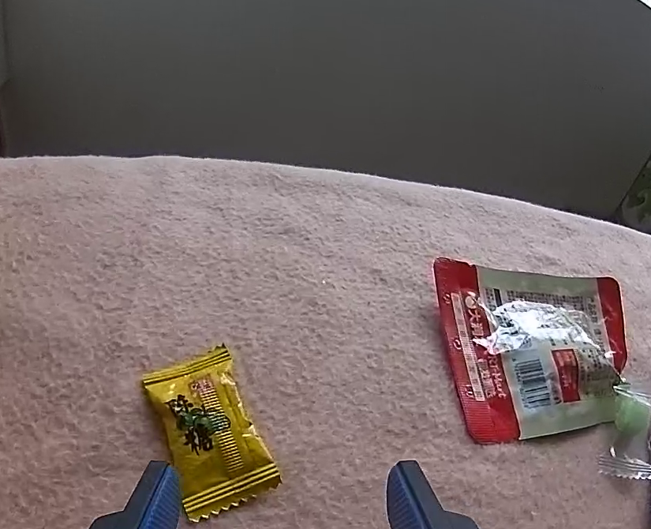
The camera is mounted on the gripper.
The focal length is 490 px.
- lens-to-point [547, 191] distance (cm): 85.1
- point [643, 509] depth (from camera) (cm): 14.5
- farther item, point [296, 335] vs point [520, 163]: point [520, 163]
- less depth (point [610, 69] vs point [405, 328]): point [405, 328]
- point [405, 328] distance from point [470, 251] (cm): 6.9
- point-to-point distance point [610, 69]–point [296, 335] (cm): 79.6
- point [470, 251] camera range (cm): 22.8
